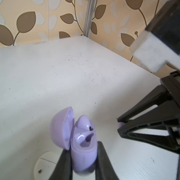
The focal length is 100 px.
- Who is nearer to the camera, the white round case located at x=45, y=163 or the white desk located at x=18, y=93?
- The white round case.
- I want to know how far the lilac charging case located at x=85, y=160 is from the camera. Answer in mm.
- Roughly 69 mm from the viewpoint.
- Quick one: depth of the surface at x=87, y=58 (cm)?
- 52.5 cm.
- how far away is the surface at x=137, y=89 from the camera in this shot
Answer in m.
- I'd say 0.433 m.
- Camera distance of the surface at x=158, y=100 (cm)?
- Estimated at 13.6 cm.
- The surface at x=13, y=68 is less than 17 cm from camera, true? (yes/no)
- No.
